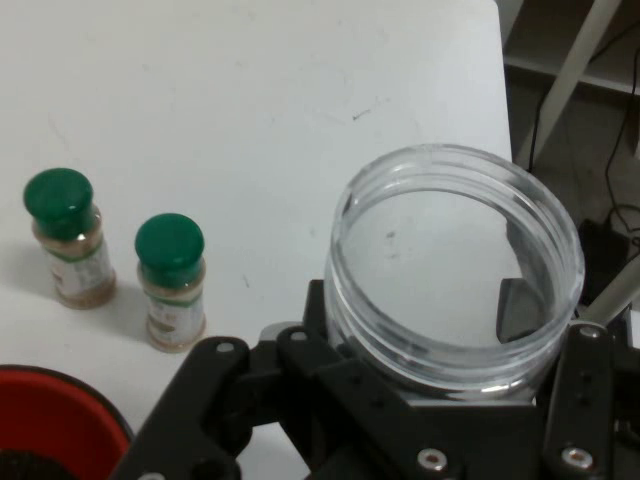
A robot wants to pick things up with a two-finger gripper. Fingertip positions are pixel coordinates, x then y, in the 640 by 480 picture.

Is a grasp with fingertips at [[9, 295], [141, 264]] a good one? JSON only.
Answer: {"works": false, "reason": "misses"}

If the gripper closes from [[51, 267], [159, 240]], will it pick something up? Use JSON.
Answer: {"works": false, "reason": "slips"}

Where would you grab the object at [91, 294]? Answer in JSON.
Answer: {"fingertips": [[12, 239], [119, 211]]}

